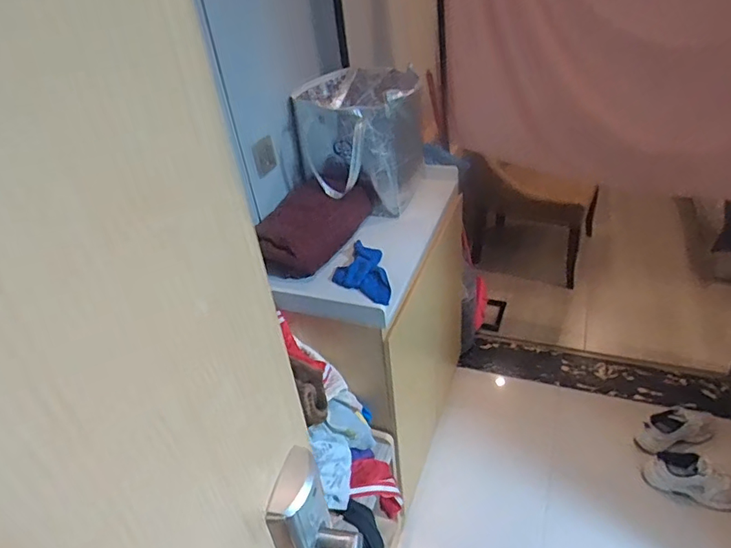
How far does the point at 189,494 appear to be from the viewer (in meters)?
0.347

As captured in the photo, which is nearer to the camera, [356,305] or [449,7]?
[356,305]

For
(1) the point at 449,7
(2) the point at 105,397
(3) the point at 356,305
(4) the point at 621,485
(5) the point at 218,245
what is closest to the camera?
(2) the point at 105,397

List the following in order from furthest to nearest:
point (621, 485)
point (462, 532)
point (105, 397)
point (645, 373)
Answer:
point (645, 373), point (621, 485), point (462, 532), point (105, 397)

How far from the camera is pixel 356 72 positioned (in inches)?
70.07

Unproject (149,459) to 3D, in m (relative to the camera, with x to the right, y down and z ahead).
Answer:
(-0.129, 0.111, 0.303)

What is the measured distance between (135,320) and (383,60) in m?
2.082

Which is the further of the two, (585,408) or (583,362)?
(583,362)

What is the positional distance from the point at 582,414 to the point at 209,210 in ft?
6.803

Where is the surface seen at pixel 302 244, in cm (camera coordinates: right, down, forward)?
(-16.5, -7.7, 132.5)

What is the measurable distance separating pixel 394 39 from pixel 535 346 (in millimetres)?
1620

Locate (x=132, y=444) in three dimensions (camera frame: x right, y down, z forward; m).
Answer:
(-0.132, 0.097, 0.287)

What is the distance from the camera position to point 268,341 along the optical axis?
45.8 cm

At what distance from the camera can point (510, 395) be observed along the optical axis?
222.2 cm

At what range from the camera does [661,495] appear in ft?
6.098

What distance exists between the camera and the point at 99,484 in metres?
0.264

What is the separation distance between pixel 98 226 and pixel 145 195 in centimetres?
4.1

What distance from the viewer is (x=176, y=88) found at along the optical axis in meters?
0.315

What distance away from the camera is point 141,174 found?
0.945 ft

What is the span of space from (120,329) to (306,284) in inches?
40.48

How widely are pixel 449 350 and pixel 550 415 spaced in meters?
0.497

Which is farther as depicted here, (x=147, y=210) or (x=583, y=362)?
(x=583, y=362)

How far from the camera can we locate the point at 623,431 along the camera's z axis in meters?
2.016
